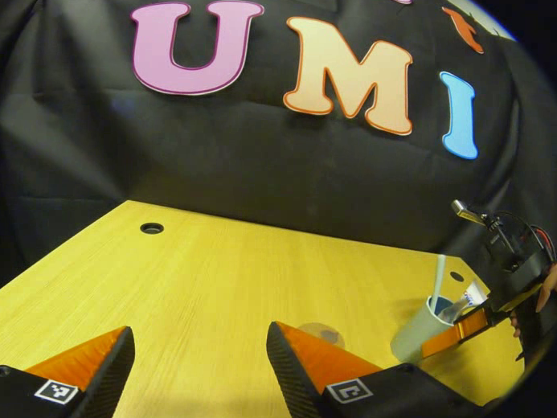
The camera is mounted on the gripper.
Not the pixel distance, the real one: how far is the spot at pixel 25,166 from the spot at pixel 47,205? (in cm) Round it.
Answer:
Measured point to point, the spot at pixel 25,166 and the spot at pixel 47,205 are 14 cm apart.
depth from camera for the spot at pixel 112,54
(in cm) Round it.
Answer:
Seen from the camera, the spot at pixel 112,54 lies at a depth of 42 cm.
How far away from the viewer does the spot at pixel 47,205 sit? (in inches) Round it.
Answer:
Looking through the camera, the spot at pixel 47,205 is about 19 in away.
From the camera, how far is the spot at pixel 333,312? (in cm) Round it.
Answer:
The spot at pixel 333,312 is at a depth of 41 cm.
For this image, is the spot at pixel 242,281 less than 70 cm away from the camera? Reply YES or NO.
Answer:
YES
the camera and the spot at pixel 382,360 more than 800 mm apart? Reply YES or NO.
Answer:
NO
